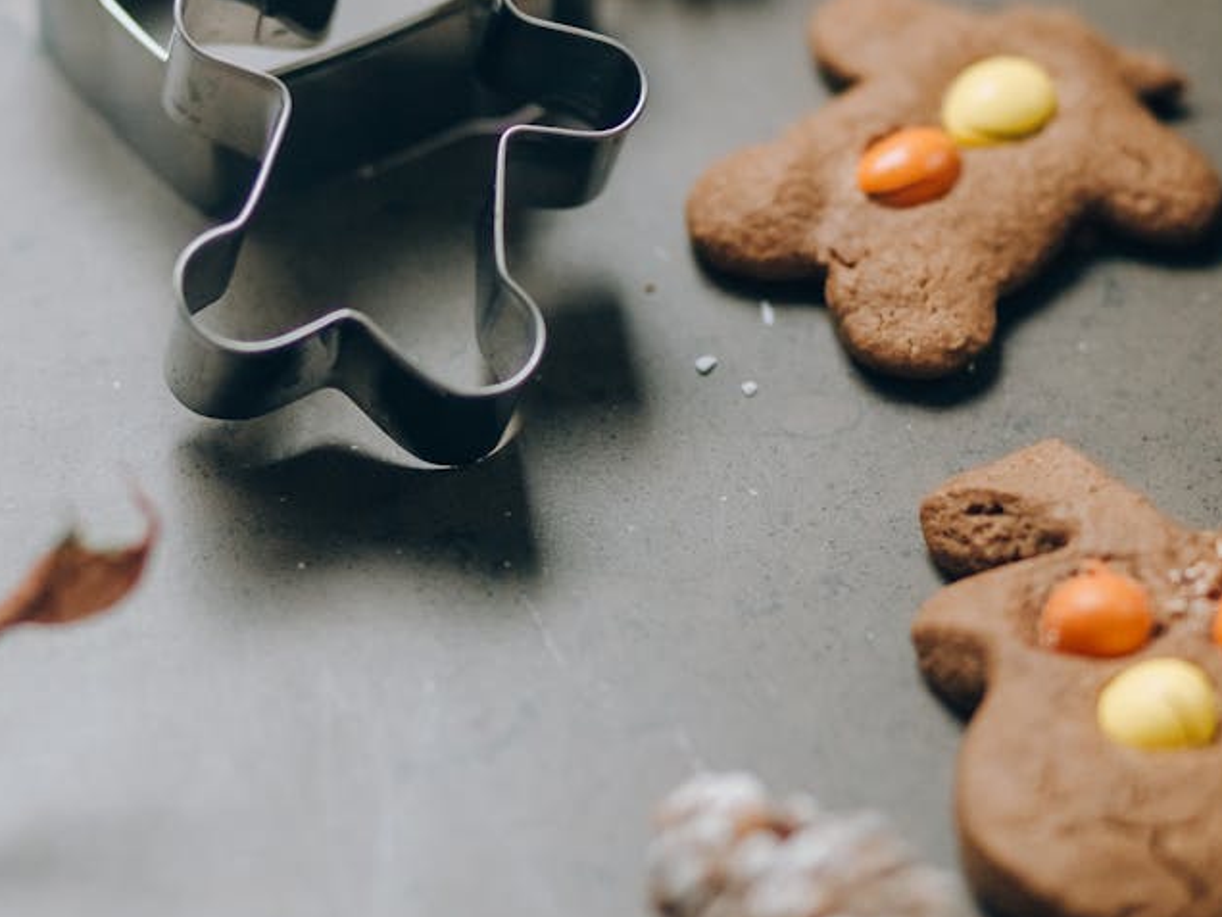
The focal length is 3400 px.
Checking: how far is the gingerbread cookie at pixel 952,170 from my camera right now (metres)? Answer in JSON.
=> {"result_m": 0.385}
